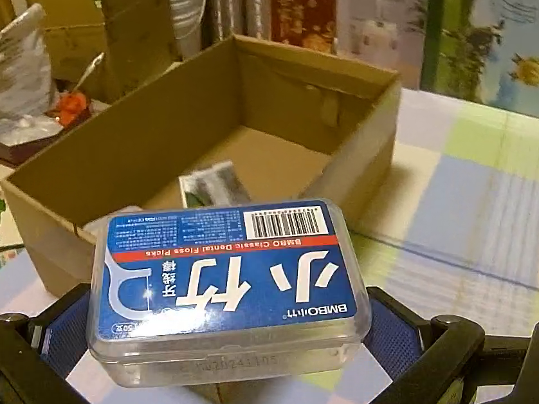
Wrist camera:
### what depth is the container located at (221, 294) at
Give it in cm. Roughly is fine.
12 cm

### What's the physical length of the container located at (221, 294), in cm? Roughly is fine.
7 cm

